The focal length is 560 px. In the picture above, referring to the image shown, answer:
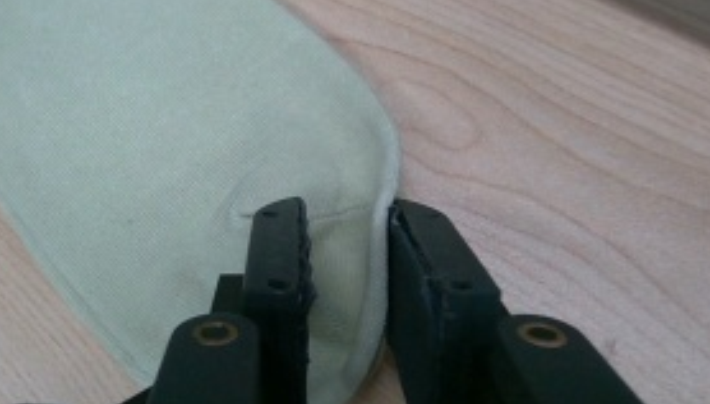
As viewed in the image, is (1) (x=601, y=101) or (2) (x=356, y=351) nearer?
(2) (x=356, y=351)

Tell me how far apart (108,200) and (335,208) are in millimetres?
47

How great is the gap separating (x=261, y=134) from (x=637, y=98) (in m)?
0.079

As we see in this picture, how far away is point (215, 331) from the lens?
6.7 cm

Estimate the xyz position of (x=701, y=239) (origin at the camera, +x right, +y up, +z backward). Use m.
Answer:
(0.067, -0.007, -0.115)

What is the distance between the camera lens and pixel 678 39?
126 mm

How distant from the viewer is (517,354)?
0.218 ft

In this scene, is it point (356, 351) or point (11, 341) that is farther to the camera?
point (11, 341)

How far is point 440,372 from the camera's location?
0.073 meters

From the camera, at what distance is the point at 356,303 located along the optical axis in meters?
0.094

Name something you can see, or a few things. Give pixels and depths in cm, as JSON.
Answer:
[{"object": "sock", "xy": [141, 67], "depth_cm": 12.6}]

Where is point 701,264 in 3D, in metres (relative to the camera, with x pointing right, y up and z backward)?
(0.066, -0.012, -0.114)

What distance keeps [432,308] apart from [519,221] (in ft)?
0.167

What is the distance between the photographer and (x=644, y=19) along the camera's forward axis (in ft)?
0.418

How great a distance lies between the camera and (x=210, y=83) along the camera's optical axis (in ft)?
0.373

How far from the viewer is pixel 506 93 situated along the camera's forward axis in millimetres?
125

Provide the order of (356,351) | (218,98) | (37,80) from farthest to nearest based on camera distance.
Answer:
(37,80), (218,98), (356,351)
